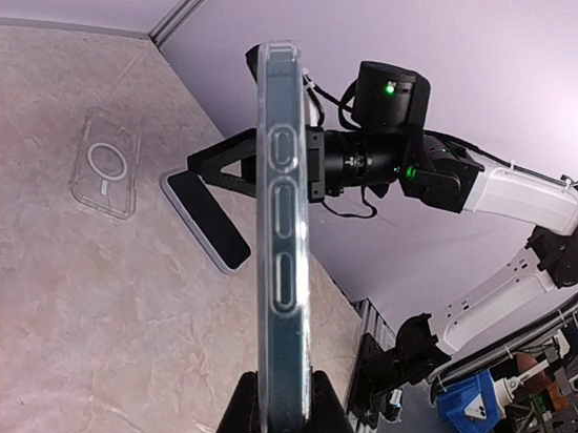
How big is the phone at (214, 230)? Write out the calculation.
Actual size ≈ 15.1 cm
Opposite edges: (174, 174), (240, 267)
Size in the image = √((240 - 174)² + (267 - 174)²) = 114 px
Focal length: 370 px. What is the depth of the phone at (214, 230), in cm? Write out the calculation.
Distance from the camera = focal length · actual size / size in the image = 370 · 15.1 / 114 = 49.0 cm
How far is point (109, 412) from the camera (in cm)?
24.1
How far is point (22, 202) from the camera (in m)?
0.28
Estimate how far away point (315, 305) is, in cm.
59.5
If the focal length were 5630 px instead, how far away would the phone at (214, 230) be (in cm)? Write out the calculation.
Distance from the camera = focal length · actual size / size in the image = 5630 · 15.1 / 114 = 745.7 cm
